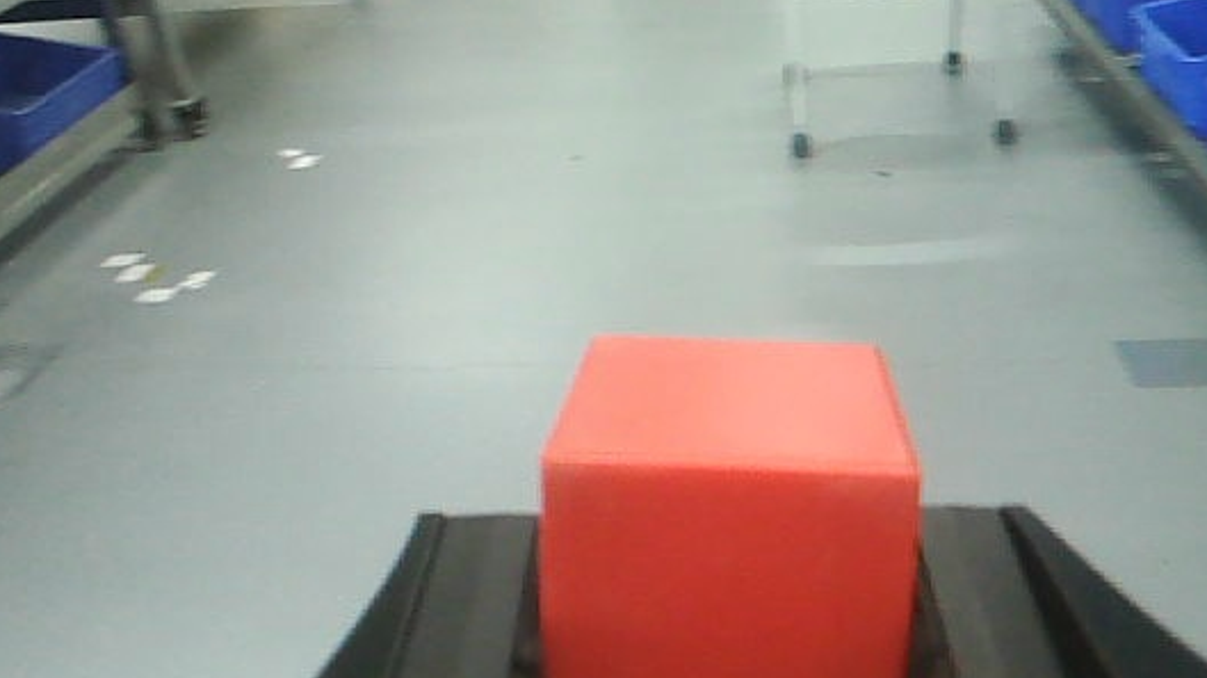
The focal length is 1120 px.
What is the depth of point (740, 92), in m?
2.939
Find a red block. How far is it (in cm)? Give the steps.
Pixel: (728, 535)
Opposite edges: (542, 554), (913, 570)
Size in the image = sqrt((913 - 542)^2 + (570 - 554)^2) = 371 px
Physical size ≈ 3.5 cm
Depth = focal length * physical size / size in the image = 1120 * 3.5 / 371 = 10.6 cm
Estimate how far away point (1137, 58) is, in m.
2.331
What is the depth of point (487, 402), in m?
1.827
